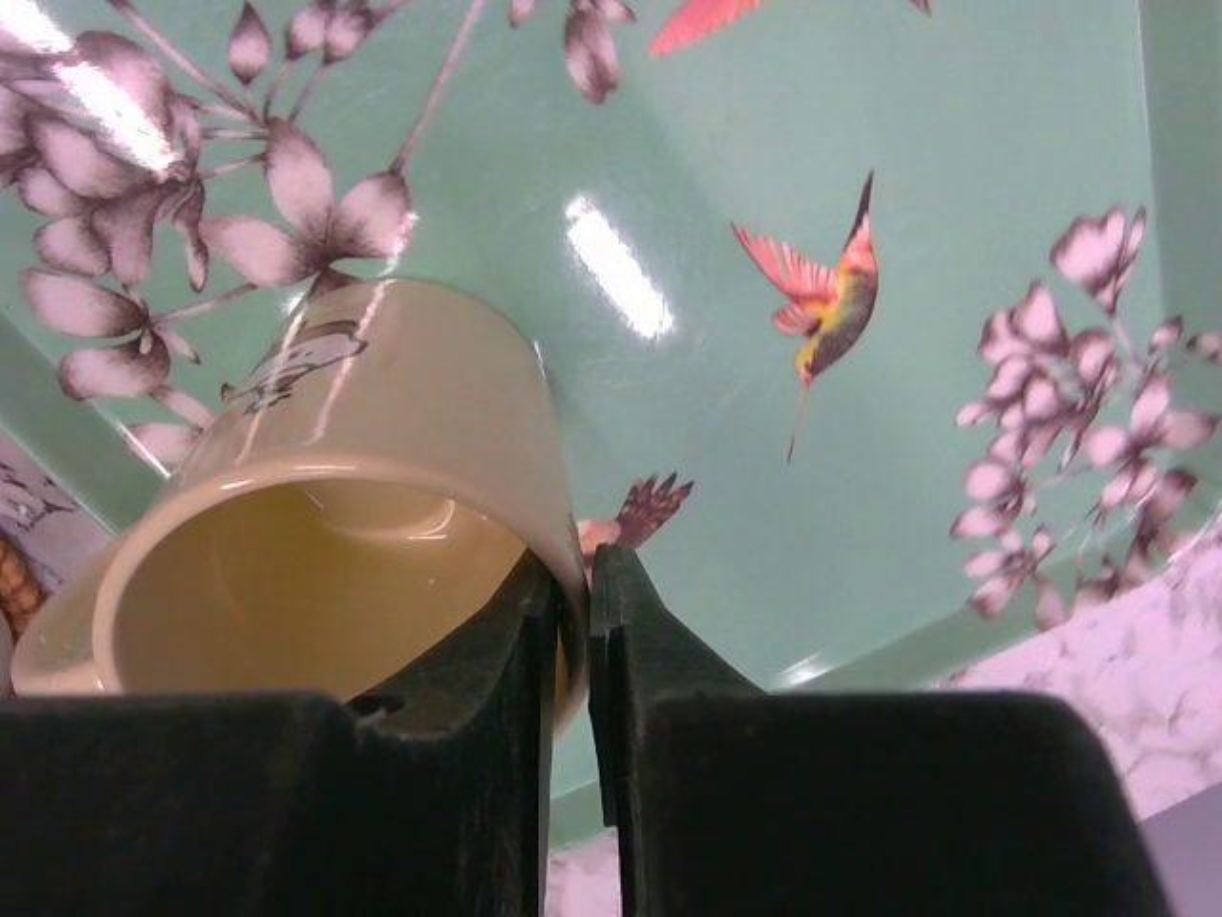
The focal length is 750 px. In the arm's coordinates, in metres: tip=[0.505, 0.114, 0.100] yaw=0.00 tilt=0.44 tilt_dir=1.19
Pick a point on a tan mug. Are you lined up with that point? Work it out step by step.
Tan mug: at (193, 602)
Where the gripper would land: (542, 411)
Gap right in the image ≈ -0.074 m
Gap up in the image ≈ -0.003 m
Image right, in the arm's axes = (cos(yaw), sin(yaw)) = (cos(0.00), sin(0.00)) = (1.000, 0.000)
Image up, in the arm's axes = (-sin(yaw), cos(yaw)) = (0.000, 1.000)
Move = gap right · image right + gap up · image up = -0.074 · (1.000, 0.000) + (-0.003) · (0.000, 1.000) = (-0.074, -0.003) m
Goal = tip + move = (0.505, 0.114) + (-0.074, -0.003) = (0.431, 0.111) m
Distance to move = √((-0.074)² + (-0.003)²) = 0.074 m
Lined up (within 0.02 m)? 0.074 ≥ 0.02, so no
